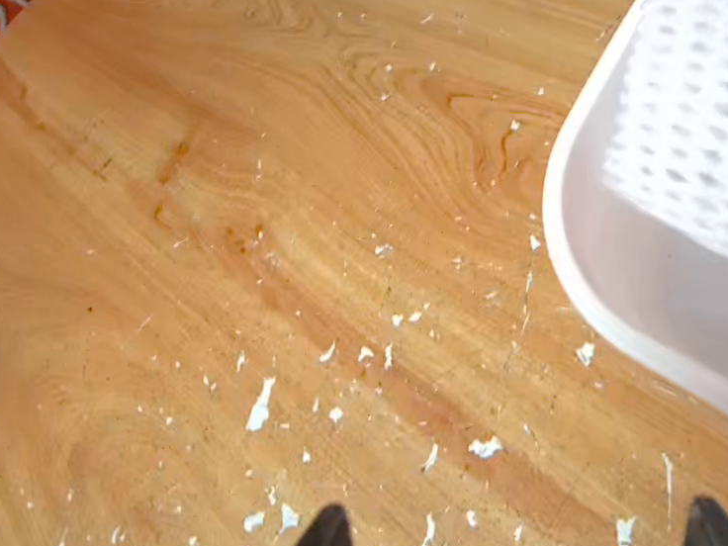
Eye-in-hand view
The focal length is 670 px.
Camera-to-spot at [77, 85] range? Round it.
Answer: I'd estimate 51 cm.
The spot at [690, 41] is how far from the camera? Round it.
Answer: Estimated at 16 cm.
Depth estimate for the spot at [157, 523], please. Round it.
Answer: It's 30 cm away.
